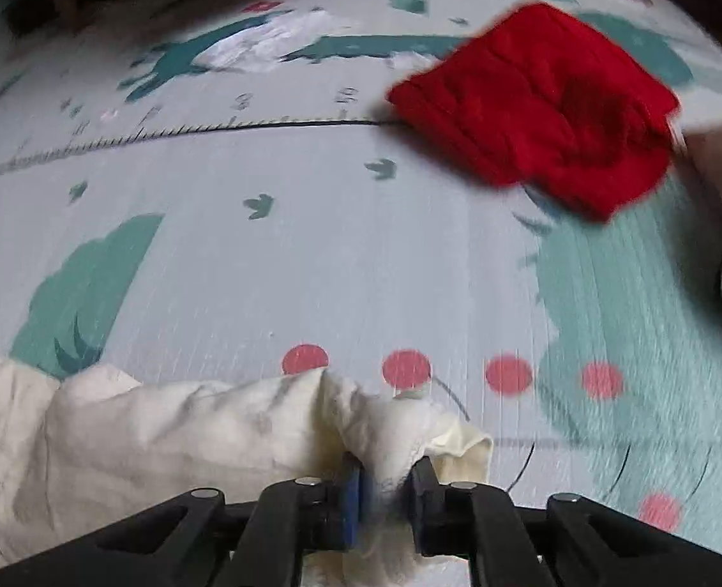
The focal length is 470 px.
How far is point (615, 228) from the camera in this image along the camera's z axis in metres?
0.279

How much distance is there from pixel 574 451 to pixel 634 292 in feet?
0.358

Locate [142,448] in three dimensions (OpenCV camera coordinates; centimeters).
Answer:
(-8.5, 5.7, 16.5)

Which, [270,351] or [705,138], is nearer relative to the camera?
[270,351]

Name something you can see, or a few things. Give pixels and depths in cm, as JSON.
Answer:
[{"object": "cream garment", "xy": [72, 430], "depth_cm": 17.0}, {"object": "folded red knit", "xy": [545, 110], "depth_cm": 28.7}, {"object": "play mat", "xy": [278, 276], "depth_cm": 27.6}]

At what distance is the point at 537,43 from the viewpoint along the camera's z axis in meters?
0.297

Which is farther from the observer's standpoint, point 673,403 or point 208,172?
point 208,172

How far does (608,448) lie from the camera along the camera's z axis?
0.197 m

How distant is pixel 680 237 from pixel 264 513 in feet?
1.026

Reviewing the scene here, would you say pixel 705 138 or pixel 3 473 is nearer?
pixel 3 473

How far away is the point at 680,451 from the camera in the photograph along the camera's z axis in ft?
0.622

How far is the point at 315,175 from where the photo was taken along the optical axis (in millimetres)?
328

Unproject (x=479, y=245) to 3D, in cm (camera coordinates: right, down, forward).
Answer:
(6.9, -2.9, 27.7)

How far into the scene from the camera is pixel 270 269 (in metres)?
0.280

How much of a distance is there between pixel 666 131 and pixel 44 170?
0.556 m

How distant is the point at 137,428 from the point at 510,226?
23.3 centimetres

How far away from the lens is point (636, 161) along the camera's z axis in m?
0.283

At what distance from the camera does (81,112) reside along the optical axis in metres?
0.465
